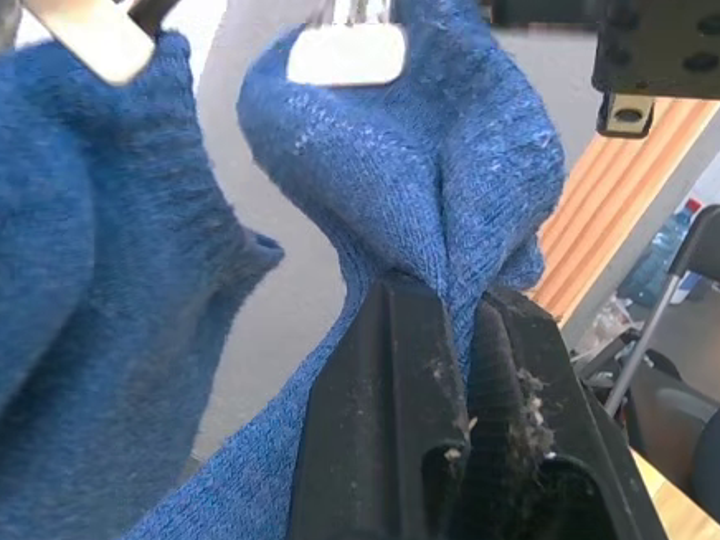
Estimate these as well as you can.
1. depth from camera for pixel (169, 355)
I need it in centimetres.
about 14.7 centimetres
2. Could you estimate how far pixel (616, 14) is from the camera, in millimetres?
about 104 millimetres
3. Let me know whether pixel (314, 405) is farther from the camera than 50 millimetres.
yes
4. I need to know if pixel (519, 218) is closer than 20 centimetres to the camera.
yes
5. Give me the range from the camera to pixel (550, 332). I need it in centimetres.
about 8.2 centimetres
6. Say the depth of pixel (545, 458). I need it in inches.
about 2.4 inches
